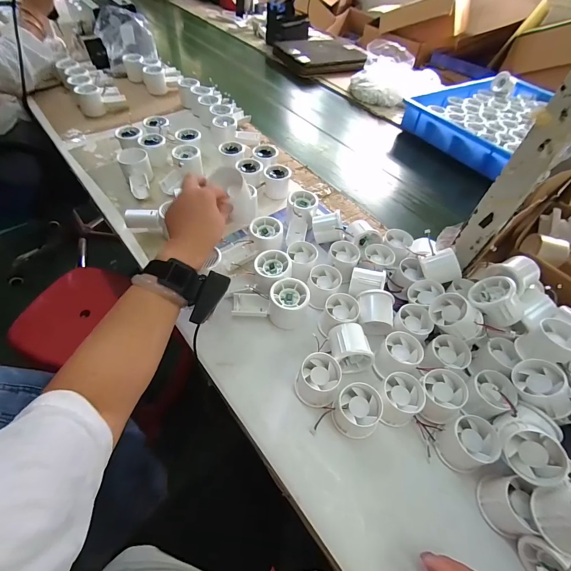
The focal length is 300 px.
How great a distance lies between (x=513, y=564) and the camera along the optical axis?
0.317 meters

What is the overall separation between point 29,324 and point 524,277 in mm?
1023

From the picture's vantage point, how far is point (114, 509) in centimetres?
63.2

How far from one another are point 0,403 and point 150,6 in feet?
6.995

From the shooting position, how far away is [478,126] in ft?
2.778

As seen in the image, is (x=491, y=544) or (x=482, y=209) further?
(x=482, y=209)

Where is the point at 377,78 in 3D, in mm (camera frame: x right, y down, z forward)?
(304, -684, 1003)

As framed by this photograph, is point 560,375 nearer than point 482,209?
Yes

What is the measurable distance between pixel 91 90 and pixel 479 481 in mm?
1124

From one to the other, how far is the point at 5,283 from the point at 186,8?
157.1 cm

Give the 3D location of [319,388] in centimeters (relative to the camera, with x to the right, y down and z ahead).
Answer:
(4.2, 12.8, 37.7)

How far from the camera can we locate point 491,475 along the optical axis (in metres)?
0.358

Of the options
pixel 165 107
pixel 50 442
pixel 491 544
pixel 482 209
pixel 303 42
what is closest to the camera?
pixel 50 442

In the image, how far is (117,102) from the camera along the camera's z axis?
0.820 m

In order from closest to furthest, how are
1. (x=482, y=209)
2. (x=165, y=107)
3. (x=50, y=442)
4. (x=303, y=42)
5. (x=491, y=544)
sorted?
1. (x=50, y=442)
2. (x=491, y=544)
3. (x=482, y=209)
4. (x=165, y=107)
5. (x=303, y=42)

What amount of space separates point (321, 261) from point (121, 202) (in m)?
0.429

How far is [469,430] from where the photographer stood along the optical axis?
36.3 cm

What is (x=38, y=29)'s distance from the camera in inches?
32.94

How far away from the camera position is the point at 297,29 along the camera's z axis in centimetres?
122.2

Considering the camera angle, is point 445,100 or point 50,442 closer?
point 50,442

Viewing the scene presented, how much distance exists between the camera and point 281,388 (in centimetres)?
42.1

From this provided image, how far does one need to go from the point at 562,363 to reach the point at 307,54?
1246 millimetres

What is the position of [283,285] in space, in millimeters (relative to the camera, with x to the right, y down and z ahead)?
(-3, 0, 453)
